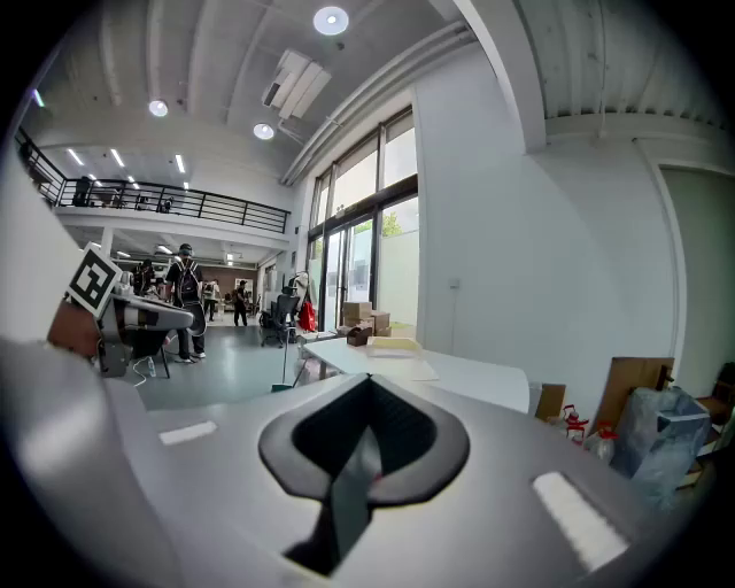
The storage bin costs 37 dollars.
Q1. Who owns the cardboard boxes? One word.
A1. Unknown

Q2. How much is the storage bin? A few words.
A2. 37 dollars

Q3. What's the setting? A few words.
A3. A large, high-ceilinged indoor workspace.

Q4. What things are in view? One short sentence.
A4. A gripper, a white table, cardboard boxes, large windows, ceiling lights, a railed balcony and several people are in view.

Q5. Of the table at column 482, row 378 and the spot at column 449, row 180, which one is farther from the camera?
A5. The spot at column 449, row 180 is deeper.

